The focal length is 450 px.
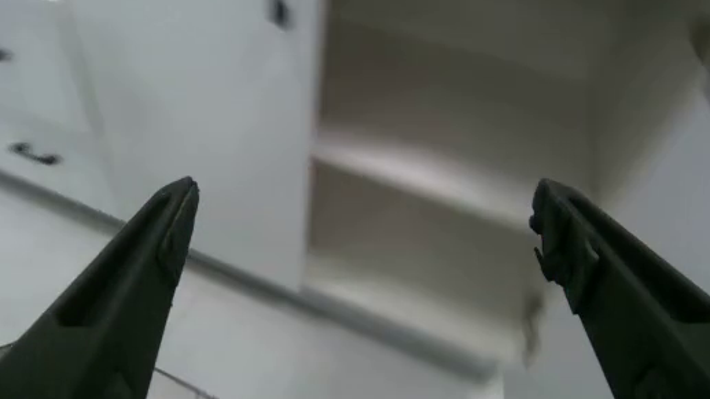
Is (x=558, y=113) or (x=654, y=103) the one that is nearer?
(x=654, y=103)

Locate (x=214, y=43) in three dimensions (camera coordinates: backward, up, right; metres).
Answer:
(-0.532, 0.189, -0.171)

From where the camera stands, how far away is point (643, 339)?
7.9cm

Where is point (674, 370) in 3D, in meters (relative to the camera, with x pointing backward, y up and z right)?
(-0.071, -0.027, 0.050)

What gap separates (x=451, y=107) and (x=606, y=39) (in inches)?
10.42

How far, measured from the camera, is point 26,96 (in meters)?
0.72

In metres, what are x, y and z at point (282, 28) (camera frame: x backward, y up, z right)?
(-0.491, 0.190, -0.082)

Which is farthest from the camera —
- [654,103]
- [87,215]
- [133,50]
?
[87,215]

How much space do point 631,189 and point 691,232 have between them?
11.4 centimetres

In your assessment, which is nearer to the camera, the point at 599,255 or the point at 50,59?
the point at 599,255

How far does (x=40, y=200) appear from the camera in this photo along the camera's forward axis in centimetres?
99.4

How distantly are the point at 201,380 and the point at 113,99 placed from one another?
48.1 centimetres

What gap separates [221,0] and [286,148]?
0.637ft

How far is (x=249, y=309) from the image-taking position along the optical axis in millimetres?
851

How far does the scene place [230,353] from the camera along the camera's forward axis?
785 millimetres

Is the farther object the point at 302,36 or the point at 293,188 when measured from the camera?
the point at 293,188

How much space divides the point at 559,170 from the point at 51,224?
1.01 meters

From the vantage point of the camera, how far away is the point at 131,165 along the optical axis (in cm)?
73.5

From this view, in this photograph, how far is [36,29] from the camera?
0.62 m

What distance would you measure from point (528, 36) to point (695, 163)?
46.1cm

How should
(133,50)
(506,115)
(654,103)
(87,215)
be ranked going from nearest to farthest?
(654,103), (133,50), (506,115), (87,215)

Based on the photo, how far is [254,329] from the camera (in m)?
0.82

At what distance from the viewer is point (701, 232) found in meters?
0.35
